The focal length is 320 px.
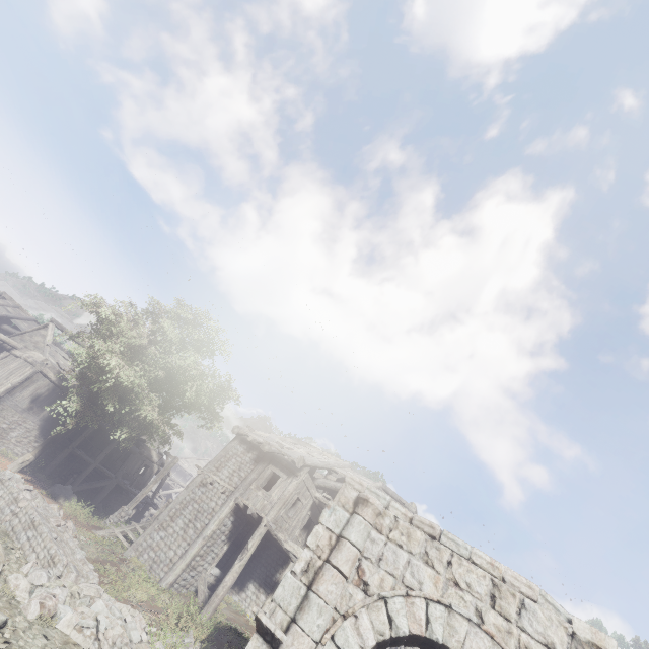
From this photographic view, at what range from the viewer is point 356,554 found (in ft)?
25.8

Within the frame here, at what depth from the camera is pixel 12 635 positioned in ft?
22.3

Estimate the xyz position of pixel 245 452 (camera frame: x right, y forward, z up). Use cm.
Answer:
(-453, 1869, -739)

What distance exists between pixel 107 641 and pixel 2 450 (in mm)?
20438

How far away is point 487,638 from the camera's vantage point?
21.7 feet

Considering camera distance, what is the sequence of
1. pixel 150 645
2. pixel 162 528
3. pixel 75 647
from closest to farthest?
pixel 75 647 → pixel 150 645 → pixel 162 528

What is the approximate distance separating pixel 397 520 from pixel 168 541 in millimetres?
12686

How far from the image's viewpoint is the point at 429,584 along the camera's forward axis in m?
7.41

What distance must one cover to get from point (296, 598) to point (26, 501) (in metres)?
10.8

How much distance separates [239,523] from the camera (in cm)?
1711

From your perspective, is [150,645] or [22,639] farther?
[150,645]

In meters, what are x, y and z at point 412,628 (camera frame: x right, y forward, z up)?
(1.86, 6.88, -6.43)

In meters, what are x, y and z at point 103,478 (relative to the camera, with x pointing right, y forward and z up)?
(-16.77, 24.67, -11.68)

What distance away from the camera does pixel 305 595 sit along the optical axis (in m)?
7.46

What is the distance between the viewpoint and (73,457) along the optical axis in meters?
24.6

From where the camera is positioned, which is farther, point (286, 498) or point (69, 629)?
point (286, 498)

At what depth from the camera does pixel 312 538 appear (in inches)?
328

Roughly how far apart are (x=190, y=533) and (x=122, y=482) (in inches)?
548

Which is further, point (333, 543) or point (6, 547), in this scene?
point (6, 547)

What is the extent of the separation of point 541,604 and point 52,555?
13260mm

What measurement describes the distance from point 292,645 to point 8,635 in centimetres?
586

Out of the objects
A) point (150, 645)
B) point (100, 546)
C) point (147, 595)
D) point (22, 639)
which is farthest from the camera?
point (100, 546)

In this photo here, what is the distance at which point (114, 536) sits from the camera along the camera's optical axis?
1683cm
